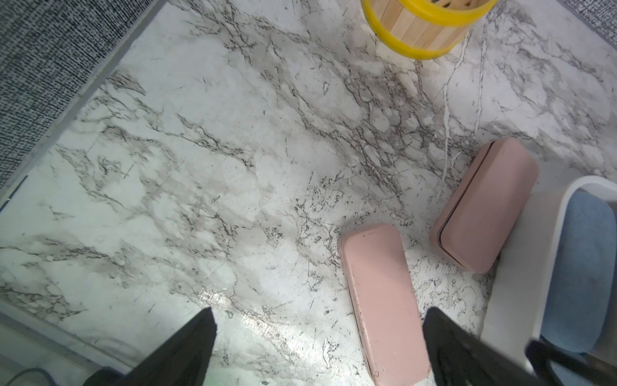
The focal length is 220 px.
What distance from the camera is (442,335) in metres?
0.080

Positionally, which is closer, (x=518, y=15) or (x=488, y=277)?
(x=488, y=277)

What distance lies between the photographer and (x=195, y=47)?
0.253 m

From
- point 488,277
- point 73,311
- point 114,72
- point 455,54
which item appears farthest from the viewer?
point 455,54

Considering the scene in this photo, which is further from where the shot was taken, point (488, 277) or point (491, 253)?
point (488, 277)

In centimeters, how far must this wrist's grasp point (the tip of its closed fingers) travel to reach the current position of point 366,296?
15.0

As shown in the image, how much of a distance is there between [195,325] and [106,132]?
259 mm

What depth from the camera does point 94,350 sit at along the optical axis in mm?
215

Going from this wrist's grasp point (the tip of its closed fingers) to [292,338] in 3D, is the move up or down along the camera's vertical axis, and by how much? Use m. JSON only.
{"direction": "down", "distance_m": 0.099}

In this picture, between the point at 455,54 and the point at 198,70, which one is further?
the point at 455,54

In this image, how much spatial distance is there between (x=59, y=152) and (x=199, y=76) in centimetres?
16.0

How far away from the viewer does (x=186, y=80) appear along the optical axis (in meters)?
0.248

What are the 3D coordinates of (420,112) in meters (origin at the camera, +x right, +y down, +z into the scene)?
(0.143, -0.106, 0.289)

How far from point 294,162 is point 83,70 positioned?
24.8 cm

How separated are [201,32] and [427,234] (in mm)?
360

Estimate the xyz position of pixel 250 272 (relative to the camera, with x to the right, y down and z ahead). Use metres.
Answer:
(-0.071, 0.080, 0.242)

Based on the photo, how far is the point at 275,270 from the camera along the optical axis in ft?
0.806

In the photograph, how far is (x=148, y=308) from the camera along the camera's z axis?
0.738 feet

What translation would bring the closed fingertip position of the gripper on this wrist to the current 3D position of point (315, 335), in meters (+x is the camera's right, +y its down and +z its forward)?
(0.001, 0.098, 0.151)

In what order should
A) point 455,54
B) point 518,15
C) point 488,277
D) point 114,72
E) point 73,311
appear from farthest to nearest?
1. point 518,15
2. point 455,54
3. point 488,277
4. point 114,72
5. point 73,311

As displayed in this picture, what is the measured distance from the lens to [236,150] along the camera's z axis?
9.86 inches

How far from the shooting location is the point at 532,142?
0.312m

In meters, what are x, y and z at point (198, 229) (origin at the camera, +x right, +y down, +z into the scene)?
(-0.128, 0.035, 0.238)

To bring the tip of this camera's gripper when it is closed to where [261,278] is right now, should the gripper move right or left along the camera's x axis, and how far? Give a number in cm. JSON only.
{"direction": "left", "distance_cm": 5.9}

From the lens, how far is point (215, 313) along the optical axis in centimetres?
23.3

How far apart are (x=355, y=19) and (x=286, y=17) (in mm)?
91

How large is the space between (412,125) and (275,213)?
0.684ft
